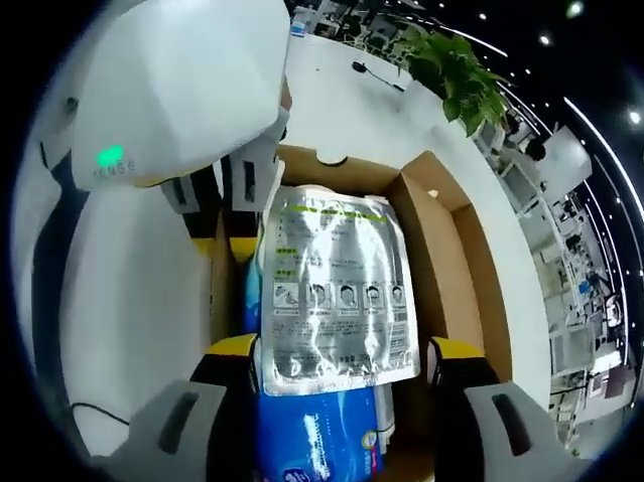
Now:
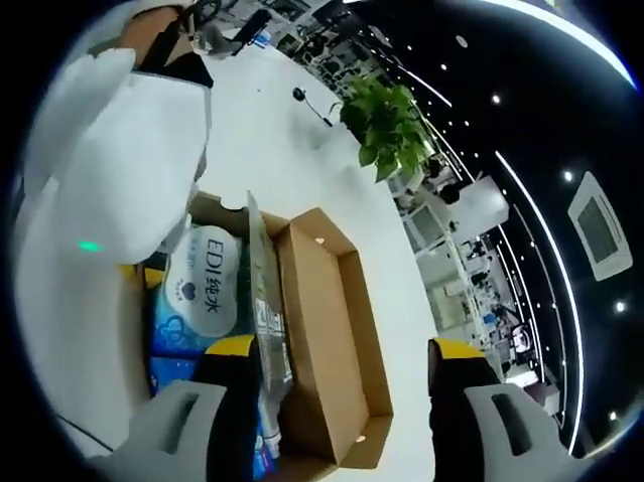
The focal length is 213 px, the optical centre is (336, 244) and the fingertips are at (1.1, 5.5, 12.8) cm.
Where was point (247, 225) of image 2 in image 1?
[352, 182]
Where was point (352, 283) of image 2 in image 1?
[471, 240]
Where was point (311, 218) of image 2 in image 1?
[423, 165]
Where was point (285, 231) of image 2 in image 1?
[398, 182]
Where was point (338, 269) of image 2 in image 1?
[454, 226]
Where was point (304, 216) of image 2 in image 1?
[415, 163]
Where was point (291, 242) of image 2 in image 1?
[408, 191]
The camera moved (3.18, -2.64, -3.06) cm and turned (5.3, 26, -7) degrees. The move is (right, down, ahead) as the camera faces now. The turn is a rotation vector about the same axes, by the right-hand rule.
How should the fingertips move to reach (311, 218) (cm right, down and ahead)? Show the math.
Same point in image 1: (423, 165)
Lens distortion: too large to triangulate
Estimated depth: about 26.1 cm
Right of the camera = (x - centre x) * depth / focal length = (311 - 336) * 26.1 / 213 = -3.1 cm
Down from the camera = (y - centre y) * depth / focal length = (218 - 244) * 26.1 / 213 = -3.2 cm
From the fingertips = (right, down, depth) - fingertips = (-3.1, -3.2, 26.1) - (1.1, 5.5, 12.8) = (-4.2, -8.7, 13.3) cm
Between the fingers? no
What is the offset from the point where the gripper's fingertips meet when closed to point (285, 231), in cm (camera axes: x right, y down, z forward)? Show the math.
Same point in image 1: (398, 182)
Lens distortion: too large to triangulate
Estimated depth: about 24.7 cm
Right of the camera = (x - centre x) * depth / focal length = (285 - 336) * 24.7 / 213 = -5.9 cm
Down from the camera = (y - centre y) * depth / focal length = (231 - 244) * 24.7 / 213 = -1.5 cm
From the fingertips = (right, down, depth) - fingertips = (-5.9, -1.5, 24.7) - (1.1, 5.5, 12.8) = (-7.0, -7.0, 11.9) cm
Between the fingers? no
